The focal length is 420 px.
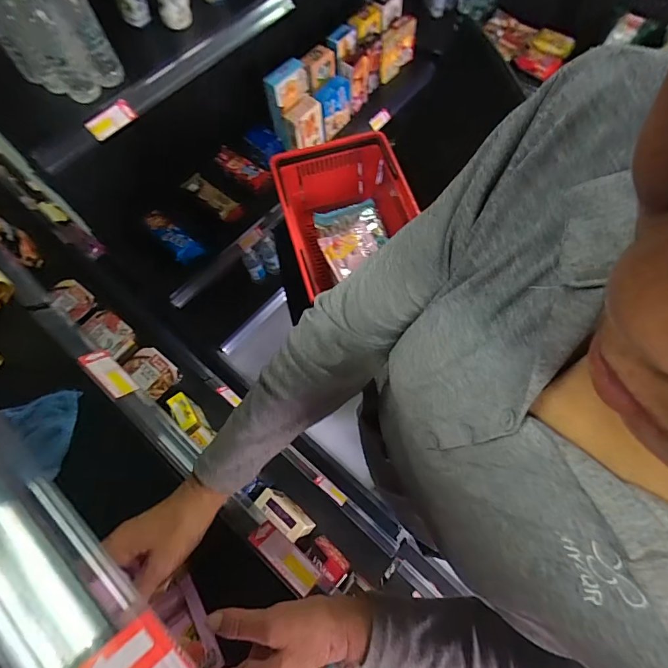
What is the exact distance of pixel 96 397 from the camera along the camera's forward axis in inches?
22.57

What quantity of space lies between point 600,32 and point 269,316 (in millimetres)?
1536

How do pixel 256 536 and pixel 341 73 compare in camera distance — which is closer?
pixel 256 536

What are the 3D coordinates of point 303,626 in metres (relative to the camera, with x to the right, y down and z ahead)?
(-0.025, 0.243, 0.349)

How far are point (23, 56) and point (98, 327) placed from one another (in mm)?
630

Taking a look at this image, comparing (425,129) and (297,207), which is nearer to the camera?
(297,207)

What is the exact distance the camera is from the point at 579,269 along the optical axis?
0.200 metres

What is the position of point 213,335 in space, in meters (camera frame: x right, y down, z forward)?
(-0.477, 0.008, 1.671)

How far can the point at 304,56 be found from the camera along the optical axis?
1.317 meters

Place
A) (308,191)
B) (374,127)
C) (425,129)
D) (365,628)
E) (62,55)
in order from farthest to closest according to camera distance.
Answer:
1. (425,129)
2. (374,127)
3. (308,191)
4. (62,55)
5. (365,628)

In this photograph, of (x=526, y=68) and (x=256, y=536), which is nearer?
(x=256, y=536)

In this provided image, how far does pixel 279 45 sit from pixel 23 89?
0.639 meters

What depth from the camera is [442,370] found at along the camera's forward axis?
0.297 metres

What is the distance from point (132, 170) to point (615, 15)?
1.673m

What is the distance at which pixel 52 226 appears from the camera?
140.2cm

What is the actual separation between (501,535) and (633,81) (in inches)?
10.96

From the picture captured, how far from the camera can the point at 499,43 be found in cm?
162.6

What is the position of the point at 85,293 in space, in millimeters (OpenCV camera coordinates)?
(-717, -116, 1218)

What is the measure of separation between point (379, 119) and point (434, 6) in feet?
1.832

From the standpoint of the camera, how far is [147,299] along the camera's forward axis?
5.082 ft

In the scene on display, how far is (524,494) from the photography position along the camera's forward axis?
0.257 m

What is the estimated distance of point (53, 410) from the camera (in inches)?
21.82

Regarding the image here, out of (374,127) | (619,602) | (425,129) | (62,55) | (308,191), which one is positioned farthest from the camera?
(425,129)
